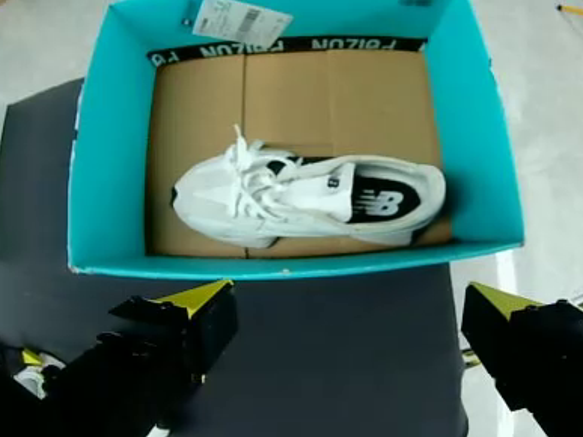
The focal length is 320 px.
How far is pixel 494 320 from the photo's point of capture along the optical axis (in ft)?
0.27

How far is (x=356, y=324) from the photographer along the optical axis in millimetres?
372

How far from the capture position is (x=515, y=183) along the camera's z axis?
0.714 ft

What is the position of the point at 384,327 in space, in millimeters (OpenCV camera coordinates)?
(110, 138, 369)

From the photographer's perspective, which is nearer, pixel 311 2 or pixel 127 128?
pixel 311 2

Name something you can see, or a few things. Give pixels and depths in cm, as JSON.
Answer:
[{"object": "paper tag", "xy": [241, 17], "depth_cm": 31.5}]

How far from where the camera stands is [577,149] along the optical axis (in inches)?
42.32

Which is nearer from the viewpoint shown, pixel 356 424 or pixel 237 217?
pixel 237 217

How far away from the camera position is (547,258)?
1.06 meters

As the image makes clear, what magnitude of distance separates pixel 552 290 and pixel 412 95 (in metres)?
1.30

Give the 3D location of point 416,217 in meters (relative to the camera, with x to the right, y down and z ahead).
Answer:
(0.112, 0.001, 0.272)

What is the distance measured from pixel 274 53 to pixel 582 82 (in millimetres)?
1821

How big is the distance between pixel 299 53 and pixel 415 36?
160mm

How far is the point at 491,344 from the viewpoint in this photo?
3.21 inches

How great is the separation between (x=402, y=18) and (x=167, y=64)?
1.094 feet

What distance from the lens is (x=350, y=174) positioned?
269mm

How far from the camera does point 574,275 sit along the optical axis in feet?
3.41

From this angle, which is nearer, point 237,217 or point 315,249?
point 237,217
